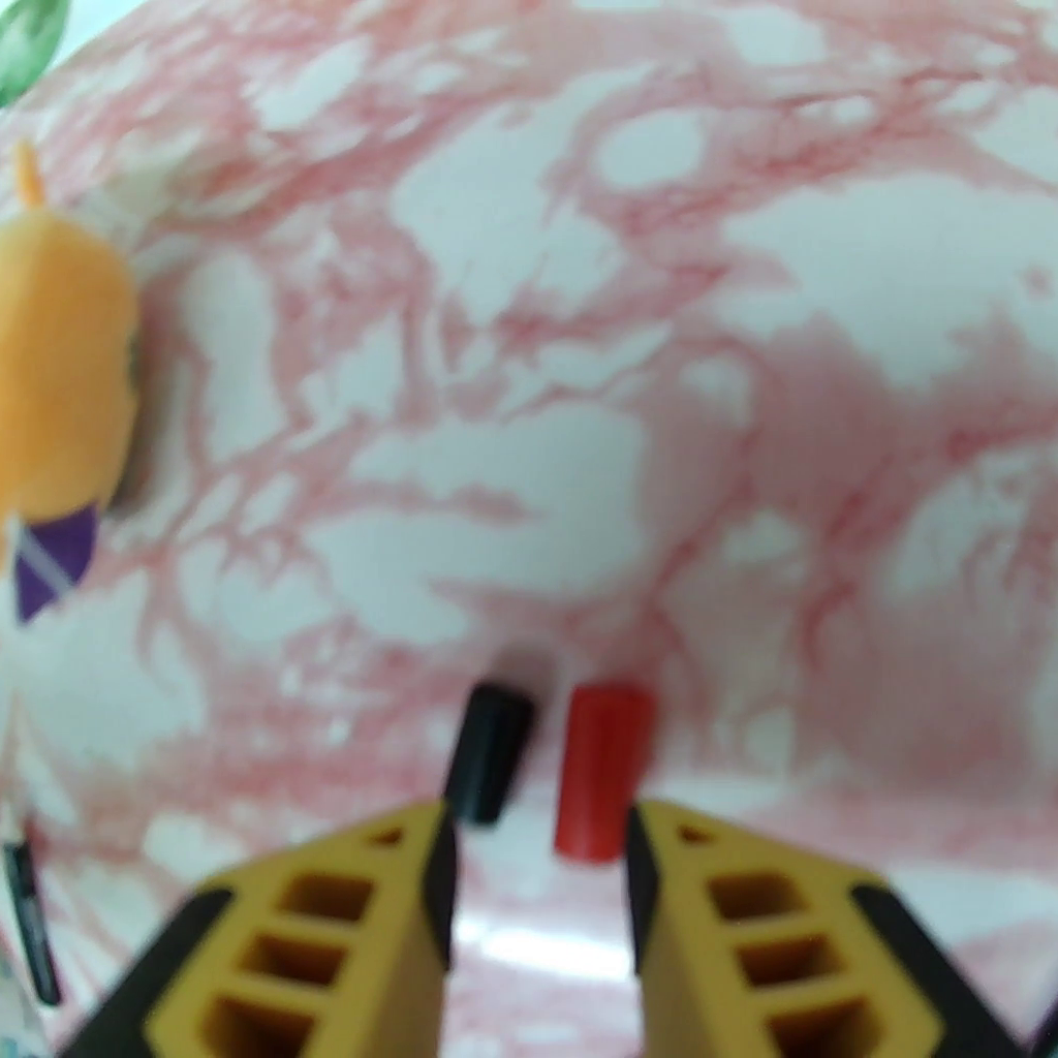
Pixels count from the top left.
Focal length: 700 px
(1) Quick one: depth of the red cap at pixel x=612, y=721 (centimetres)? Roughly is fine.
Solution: 13 cm from the camera.
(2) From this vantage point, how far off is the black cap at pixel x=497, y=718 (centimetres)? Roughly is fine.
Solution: Roughly 14 cm from the viewpoint.
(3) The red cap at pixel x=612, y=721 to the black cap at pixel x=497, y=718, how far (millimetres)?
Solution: approx 24 mm
